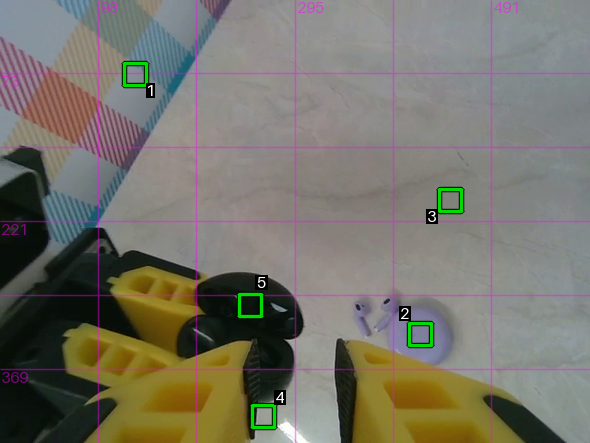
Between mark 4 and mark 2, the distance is 18 cm.
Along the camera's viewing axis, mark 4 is 35 cm out.
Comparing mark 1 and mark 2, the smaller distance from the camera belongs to mark 2.
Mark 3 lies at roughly 33 cm from the camera.
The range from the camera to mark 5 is 15 cm.
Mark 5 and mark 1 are 65 cm apart.
